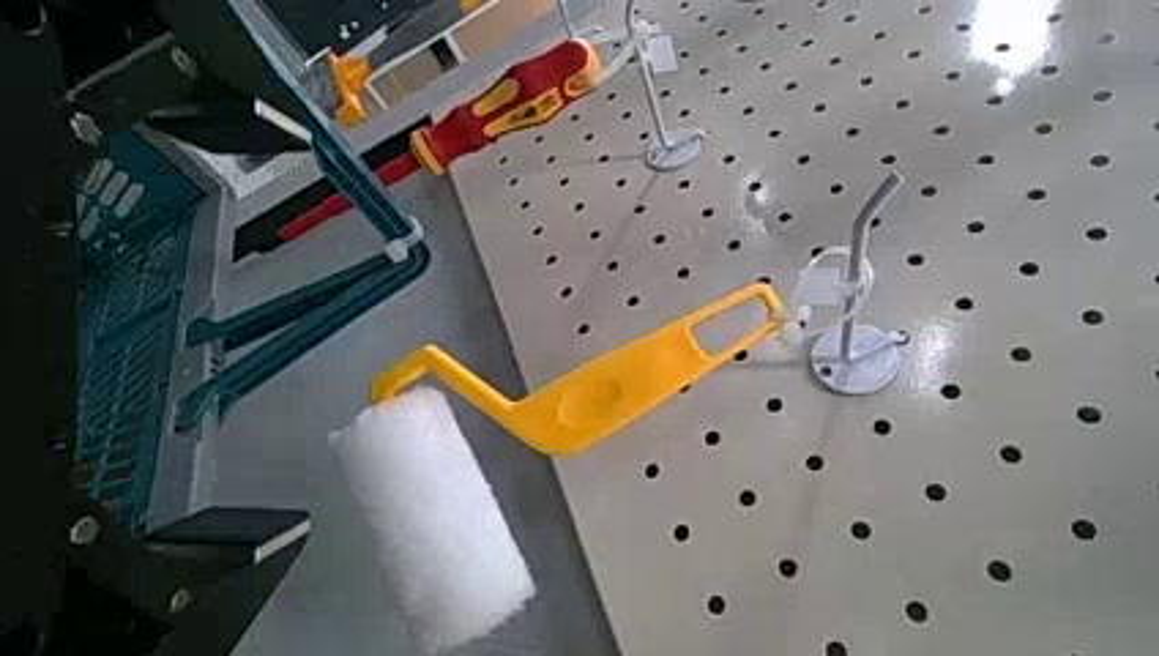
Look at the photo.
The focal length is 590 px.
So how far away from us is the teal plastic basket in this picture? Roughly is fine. Roughly 337 millimetres from the viewpoint.
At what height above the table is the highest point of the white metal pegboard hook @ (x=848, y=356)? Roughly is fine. Its top is 93 millimetres up.
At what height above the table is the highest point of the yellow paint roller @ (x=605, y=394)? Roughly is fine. Its top is 121 millimetres up.
